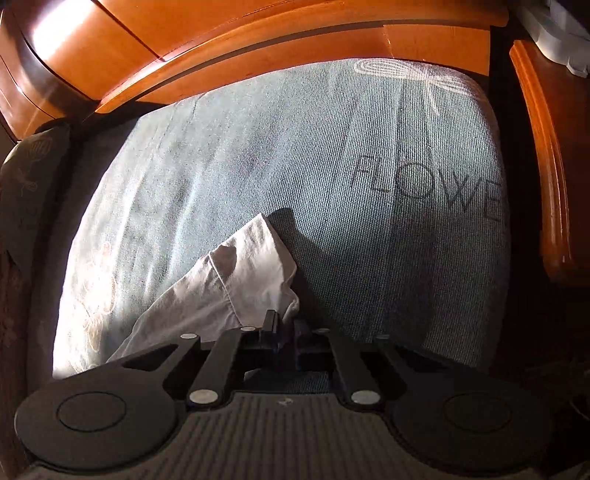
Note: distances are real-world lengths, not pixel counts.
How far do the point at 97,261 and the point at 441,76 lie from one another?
18.20 inches

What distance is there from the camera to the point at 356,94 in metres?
0.193

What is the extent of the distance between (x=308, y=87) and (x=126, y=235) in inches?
10.72

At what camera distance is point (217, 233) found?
0.225 meters

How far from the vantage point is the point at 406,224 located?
0.511ft

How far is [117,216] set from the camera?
33.2cm

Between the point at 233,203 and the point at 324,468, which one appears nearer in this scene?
the point at 324,468

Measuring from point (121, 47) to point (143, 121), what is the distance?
0.150m

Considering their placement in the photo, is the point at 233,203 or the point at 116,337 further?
the point at 116,337

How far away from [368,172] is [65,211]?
26.63 inches

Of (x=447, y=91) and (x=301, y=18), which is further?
(x=301, y=18)

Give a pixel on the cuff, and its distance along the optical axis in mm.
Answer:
(254, 273), 165 mm

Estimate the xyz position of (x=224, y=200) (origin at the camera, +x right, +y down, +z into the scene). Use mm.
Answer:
(-53, -46, 233)

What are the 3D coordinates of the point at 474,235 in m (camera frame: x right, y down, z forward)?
(0.112, -0.010, 0.133)

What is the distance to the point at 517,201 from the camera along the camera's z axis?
0.124 m

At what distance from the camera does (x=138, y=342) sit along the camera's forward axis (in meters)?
0.181

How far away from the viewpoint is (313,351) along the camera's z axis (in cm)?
9.2

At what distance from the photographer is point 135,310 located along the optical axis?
25.9cm
